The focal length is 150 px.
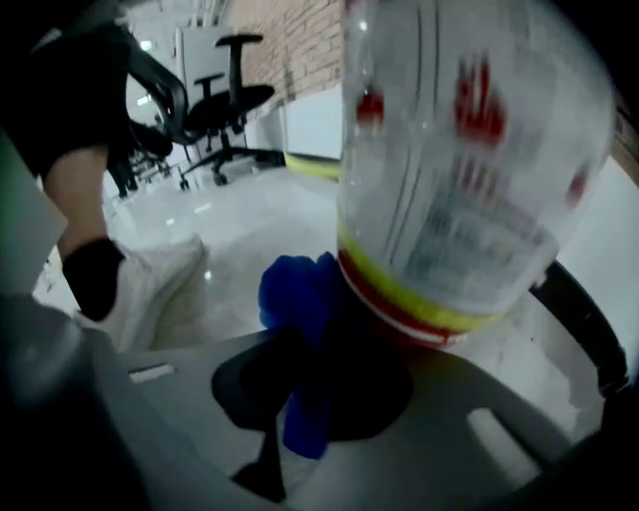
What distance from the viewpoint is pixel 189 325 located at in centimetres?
15.8

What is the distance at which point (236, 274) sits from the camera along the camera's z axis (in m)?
0.23

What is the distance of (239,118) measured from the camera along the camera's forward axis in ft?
2.19

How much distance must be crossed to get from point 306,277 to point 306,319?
0.095 ft

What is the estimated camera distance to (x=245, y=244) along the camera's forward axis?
28.5 centimetres

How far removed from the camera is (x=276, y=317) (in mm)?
99

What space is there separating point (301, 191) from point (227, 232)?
273mm

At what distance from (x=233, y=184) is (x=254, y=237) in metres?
0.49

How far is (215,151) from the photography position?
0.72 metres

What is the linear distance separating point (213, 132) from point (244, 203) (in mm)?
656

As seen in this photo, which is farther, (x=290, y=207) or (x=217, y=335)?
(x=290, y=207)

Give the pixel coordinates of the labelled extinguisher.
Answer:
[459,171]

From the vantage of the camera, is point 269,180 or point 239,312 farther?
point 269,180

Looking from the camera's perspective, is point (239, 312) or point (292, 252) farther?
point (292, 252)

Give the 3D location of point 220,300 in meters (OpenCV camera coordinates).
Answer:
(-0.139, 0.072, 0.190)

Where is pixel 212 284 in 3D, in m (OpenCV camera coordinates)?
(-0.167, 0.055, 0.210)

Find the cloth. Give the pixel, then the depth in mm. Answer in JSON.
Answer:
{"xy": [298, 294], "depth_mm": 101}

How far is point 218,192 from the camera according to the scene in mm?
553

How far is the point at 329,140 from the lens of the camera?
49.0 cm
